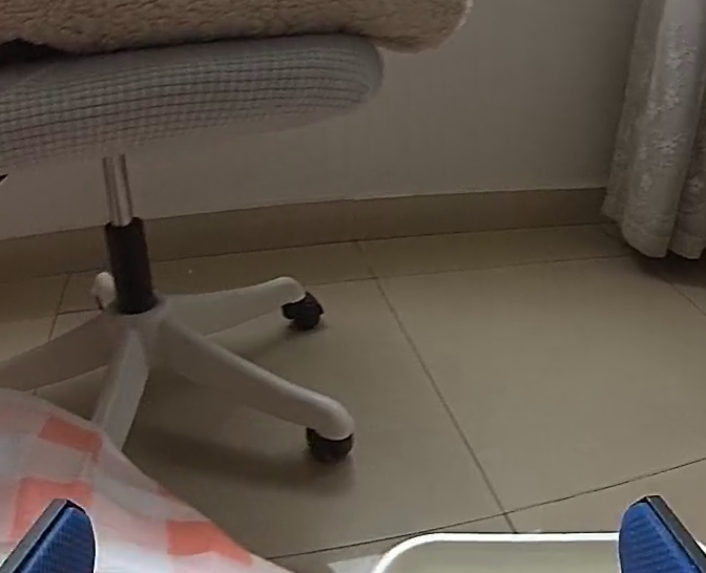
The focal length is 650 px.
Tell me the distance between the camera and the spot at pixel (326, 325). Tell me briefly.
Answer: 106.4 cm, roughly.
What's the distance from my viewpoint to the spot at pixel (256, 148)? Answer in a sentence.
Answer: That's 123.8 cm.
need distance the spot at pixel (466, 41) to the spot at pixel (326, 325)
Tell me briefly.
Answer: Straight line: 64.4 cm.
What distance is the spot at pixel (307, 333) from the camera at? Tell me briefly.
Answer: 104.8 cm.
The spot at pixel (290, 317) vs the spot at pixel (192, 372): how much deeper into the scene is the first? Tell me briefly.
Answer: Estimated 27.5 cm.
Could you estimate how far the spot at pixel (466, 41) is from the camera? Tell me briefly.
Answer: Approximately 122.9 cm.
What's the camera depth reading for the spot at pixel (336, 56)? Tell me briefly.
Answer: Looks like 50.4 cm.
